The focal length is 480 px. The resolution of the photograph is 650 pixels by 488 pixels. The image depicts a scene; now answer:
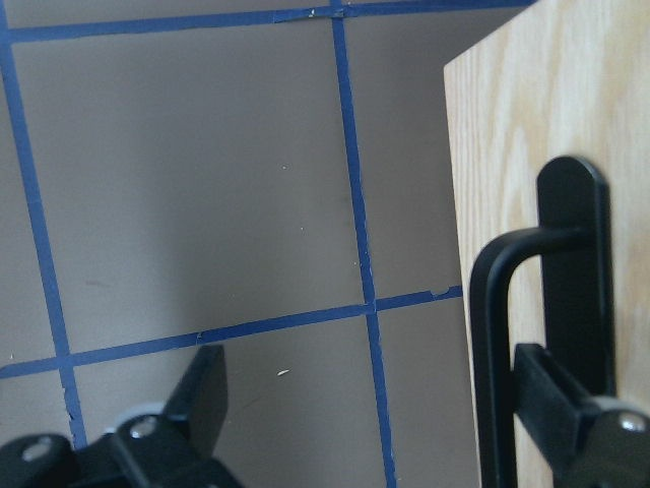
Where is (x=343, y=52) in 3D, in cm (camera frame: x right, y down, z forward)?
(0.8, -15.1, 37.9)

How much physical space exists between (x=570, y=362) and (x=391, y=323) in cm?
22.0

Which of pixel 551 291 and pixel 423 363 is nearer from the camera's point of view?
pixel 551 291

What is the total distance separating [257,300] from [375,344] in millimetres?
106

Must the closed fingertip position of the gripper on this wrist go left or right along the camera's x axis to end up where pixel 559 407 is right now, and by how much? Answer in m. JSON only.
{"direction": "right", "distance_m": 0.043}

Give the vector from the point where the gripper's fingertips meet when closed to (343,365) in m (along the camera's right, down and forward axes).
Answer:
(-0.003, 0.065, 0.241)

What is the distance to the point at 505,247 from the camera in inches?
5.99

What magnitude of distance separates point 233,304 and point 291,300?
4.7 cm

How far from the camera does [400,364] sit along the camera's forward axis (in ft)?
1.341

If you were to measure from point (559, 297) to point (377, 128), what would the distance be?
0.234 metres

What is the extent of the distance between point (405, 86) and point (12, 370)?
14.80 inches

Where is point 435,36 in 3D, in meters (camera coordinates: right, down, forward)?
(0.084, -0.169, 0.390)

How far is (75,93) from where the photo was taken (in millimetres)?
348

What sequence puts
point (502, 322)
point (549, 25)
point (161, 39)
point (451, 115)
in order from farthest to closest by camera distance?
1. point (161, 39)
2. point (451, 115)
3. point (549, 25)
4. point (502, 322)

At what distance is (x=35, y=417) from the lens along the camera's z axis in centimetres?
36.1

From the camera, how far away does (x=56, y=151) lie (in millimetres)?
349

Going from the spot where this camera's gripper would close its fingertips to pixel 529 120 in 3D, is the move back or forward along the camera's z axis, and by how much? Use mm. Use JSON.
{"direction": "forward", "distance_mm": 50}

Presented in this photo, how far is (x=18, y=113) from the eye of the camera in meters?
0.342

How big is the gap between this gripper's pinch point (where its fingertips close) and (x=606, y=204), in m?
0.103

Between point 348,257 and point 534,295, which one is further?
point 348,257

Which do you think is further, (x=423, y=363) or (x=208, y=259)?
(x=423, y=363)

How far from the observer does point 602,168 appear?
174 mm

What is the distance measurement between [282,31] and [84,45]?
146mm

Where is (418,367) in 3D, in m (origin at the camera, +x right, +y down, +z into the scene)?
(0.074, 0.108, 0.412)

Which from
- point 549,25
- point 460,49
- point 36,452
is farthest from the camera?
point 460,49

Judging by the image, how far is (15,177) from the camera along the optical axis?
345 mm

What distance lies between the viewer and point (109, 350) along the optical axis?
0.366 m
